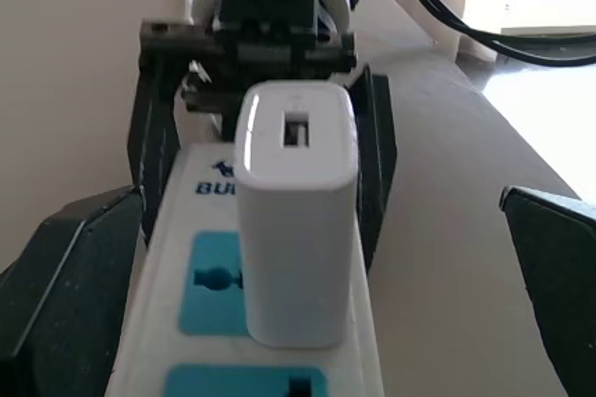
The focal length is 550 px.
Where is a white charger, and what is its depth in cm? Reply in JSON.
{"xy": [295, 167], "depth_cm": 10.3}
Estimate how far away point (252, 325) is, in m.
0.123
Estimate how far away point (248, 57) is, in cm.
20.7
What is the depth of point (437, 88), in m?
0.303
